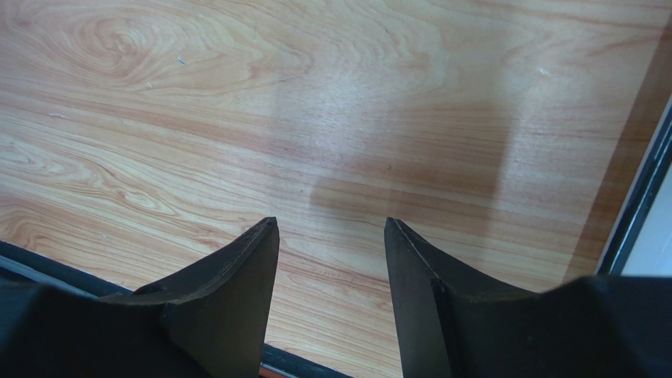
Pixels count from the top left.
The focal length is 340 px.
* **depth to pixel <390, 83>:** 14.2 centimetres.
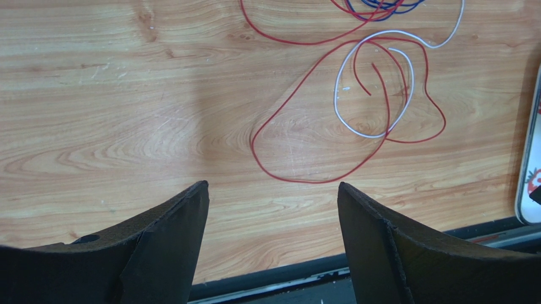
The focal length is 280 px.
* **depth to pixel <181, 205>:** 10.5 centimetres.
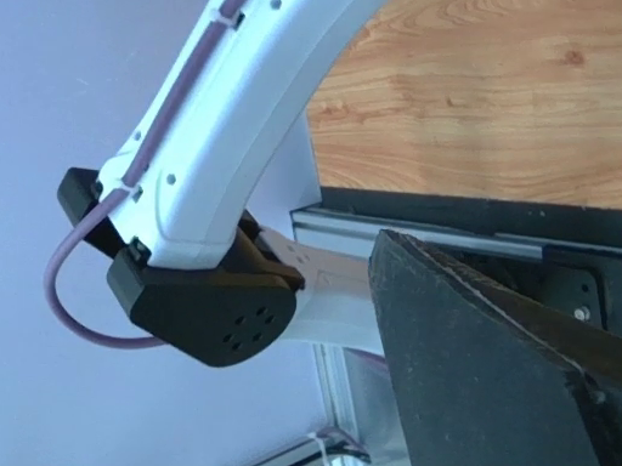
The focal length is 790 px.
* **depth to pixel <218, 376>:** 94.6 centimetres.
